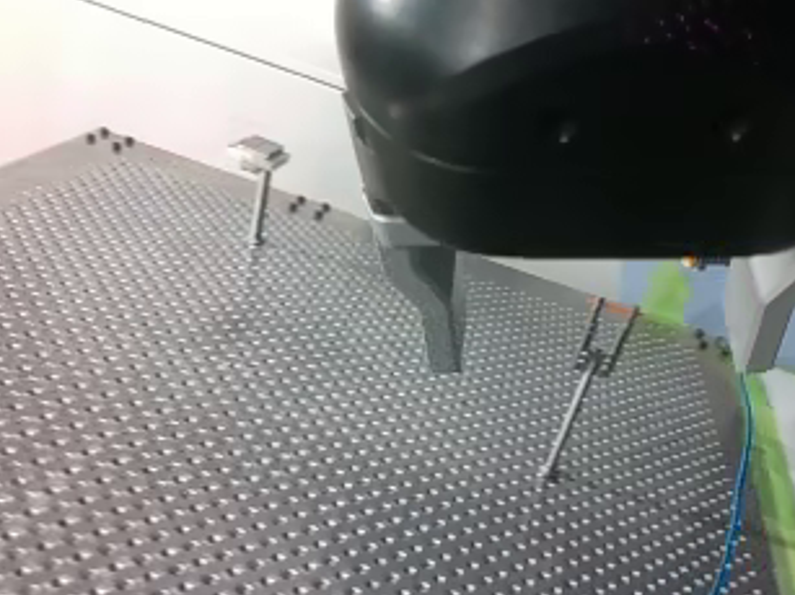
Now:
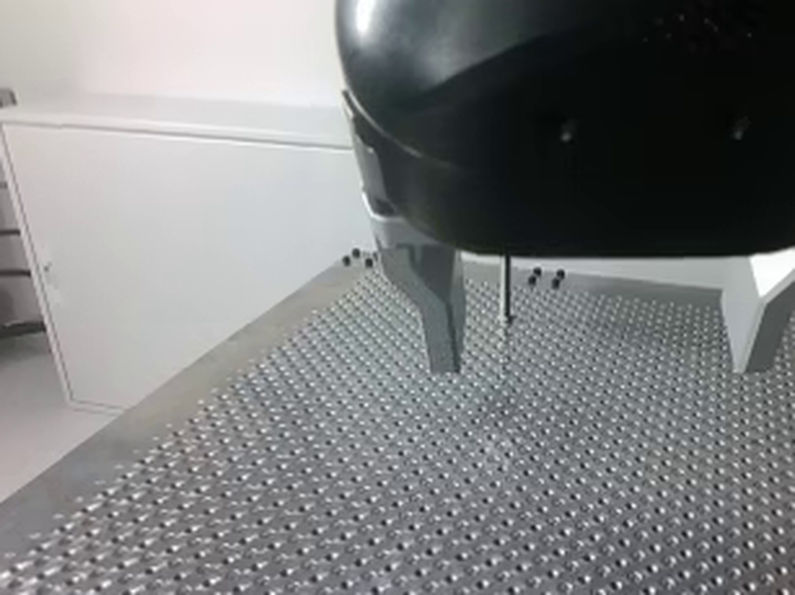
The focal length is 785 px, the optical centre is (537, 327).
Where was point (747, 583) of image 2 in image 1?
[419, 525]
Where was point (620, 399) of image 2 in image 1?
[351, 343]
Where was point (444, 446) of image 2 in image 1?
[155, 358]
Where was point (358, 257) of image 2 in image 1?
[105, 138]
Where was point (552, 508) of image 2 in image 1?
[255, 437]
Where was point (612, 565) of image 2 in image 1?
[300, 496]
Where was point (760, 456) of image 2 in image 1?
[464, 416]
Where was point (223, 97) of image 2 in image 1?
out of view
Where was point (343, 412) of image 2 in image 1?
[50, 305]
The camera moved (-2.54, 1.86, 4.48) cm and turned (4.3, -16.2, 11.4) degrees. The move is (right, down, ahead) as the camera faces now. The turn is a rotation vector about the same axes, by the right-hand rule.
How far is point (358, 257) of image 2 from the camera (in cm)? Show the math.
In image 1: (105, 138)
Lens distortion: small
Without the rotation = (105, 138) rotated by (-4.3, 16.2, -11.4) degrees = (344, 274)
Parallax in y = 274 - 257 = 17 px
Pixels from centre = 274 - 327 = -53 px
Depth = (focal length × move down - pixels from centre × move ahead) / parallax = (785 × 1.86 - (-53) × 4.48) / 17 = (1460.1 - (-237.44)) / 17 = 1697.54 / 17 = 99.9 cm
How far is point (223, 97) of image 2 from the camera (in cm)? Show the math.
In image 1: out of view, so can't triangulate
Depth by eye ≈ 174.6 cm
